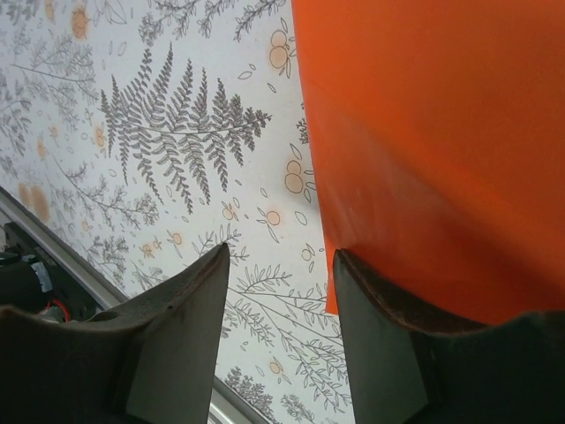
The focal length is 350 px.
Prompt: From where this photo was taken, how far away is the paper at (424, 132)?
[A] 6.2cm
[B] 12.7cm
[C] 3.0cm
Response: [B]

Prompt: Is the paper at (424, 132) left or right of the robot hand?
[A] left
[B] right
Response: [B]

